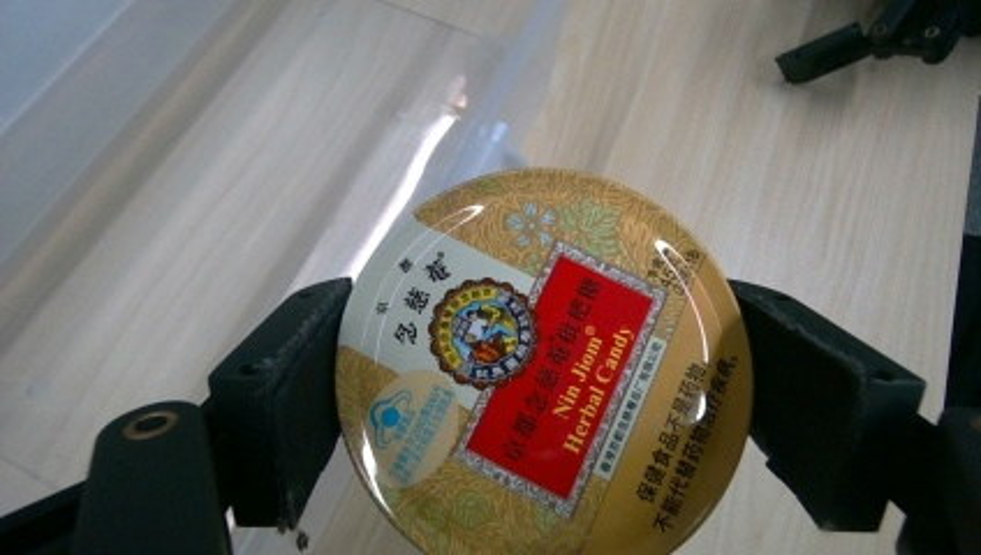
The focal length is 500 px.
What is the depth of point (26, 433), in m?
0.222
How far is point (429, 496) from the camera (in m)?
0.076
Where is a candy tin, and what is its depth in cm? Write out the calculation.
Location: (547, 368)
Edges: (338, 360), (750, 360)
Size in the image = 750 − 338 = 412 px
Real size ≈ 6.6 cm
Depth = focal length × real size / size in the image = 500 × 6.6 / 412 = 8.0 cm
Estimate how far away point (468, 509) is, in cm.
7.5
